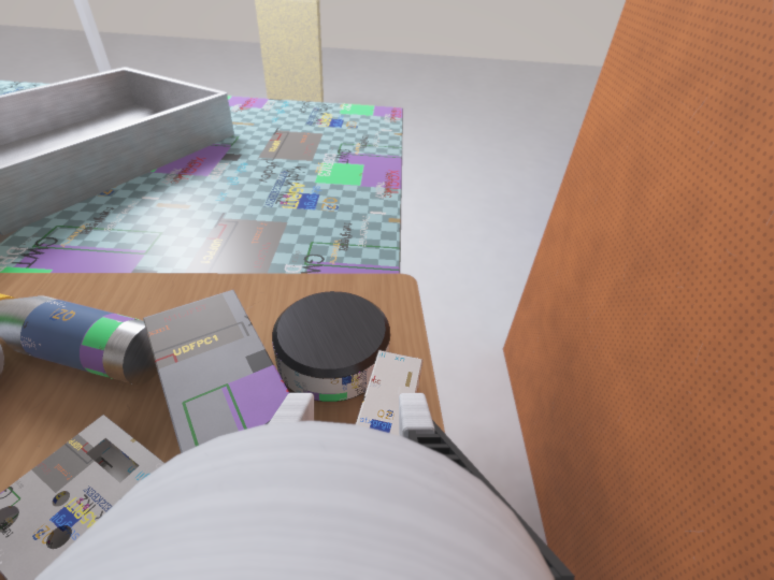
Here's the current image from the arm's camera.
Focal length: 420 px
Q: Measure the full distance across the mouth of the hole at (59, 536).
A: 11 millimeters.
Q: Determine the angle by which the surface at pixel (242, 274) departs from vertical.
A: 84 deg.
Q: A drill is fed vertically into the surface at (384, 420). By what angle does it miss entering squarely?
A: 0 deg.
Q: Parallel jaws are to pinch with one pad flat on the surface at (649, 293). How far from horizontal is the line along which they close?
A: 0 deg.
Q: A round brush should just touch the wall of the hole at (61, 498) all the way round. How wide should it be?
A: 8 millimeters.
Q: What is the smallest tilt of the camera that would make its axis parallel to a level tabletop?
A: 41 deg.
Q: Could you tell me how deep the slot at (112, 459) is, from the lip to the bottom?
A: 10 millimeters.
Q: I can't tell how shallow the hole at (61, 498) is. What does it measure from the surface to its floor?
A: 4 millimeters.
